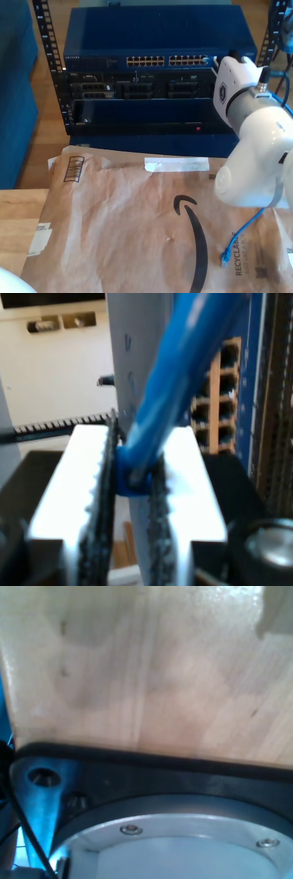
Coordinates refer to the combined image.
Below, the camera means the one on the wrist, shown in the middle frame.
(1) Camera distance of the point at [3, 311]?
[A] 7.4 ft
[B] 3.5 ft
Solution: [A] 7.4 ft
(2) The point at [77, 440] is how far from the camera?
[A] 1.1 ft
[B] 0.6 ft
[C] 0.3 ft
Solution: [C] 0.3 ft
(3) What is the distance between the point at [22, 364] and the point at [82, 433], measured point to point?
[A] 5.1 ft
[B] 8.2 ft
Solution: [B] 8.2 ft
(4) Compute the norm of the vector from the point at [77, 440] to the point at [86, 305].
[A] 4.3 ft
[B] 7.8 ft
Solution: [B] 7.8 ft
(5) Of the two, the point at [86, 305] and the point at [84, 410], which is closest to the camera?
[A] the point at [84, 410]
[B] the point at [86, 305]
Solution: [B] the point at [86, 305]
(6) does the point at [82, 433] exceed 0.1 ft in distance from the camera
[A] No
[B] Yes
Solution: [B] Yes
(7) Estimate the camera's range to the point at [62, 394].
[A] 24.2 ft
[B] 8.4 ft
[C] 14.3 ft
Solution: [B] 8.4 ft
